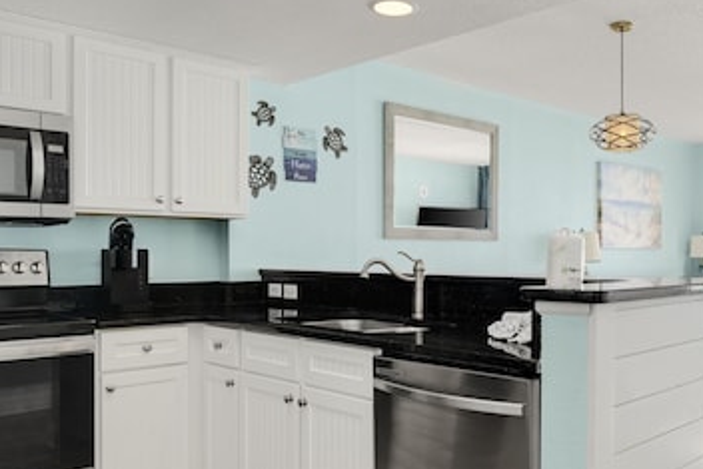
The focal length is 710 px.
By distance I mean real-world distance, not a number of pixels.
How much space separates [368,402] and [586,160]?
191 inches

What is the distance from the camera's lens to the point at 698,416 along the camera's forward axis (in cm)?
199

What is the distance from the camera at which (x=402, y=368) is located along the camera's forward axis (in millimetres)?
2140

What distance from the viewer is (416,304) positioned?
290 cm

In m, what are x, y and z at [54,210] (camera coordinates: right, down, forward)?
(-1.21, -0.09, 3.13)

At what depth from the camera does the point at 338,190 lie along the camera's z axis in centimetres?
448

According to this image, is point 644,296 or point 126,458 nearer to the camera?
point 644,296

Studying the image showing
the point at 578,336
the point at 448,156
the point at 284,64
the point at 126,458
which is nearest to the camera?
the point at 578,336

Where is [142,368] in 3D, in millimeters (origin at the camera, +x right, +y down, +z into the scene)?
(-865, 569, 3094)

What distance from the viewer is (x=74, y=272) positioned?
11.6ft

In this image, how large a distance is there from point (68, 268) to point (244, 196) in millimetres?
887

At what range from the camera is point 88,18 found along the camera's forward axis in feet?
10.2

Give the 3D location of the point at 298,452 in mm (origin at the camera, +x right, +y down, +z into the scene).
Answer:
(-188, 803, 2609)

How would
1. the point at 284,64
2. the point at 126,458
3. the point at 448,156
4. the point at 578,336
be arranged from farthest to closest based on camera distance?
the point at 448,156 > the point at 284,64 > the point at 126,458 > the point at 578,336

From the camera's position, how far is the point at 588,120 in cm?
647

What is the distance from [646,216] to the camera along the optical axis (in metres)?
7.18

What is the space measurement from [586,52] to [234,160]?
2.31 m

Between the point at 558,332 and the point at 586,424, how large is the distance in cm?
23

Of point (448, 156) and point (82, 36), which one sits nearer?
point (82, 36)

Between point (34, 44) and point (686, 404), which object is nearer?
point (686, 404)

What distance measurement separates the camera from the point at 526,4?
267 centimetres

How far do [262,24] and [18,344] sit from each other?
157 cm

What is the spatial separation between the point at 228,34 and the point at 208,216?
35.9 inches
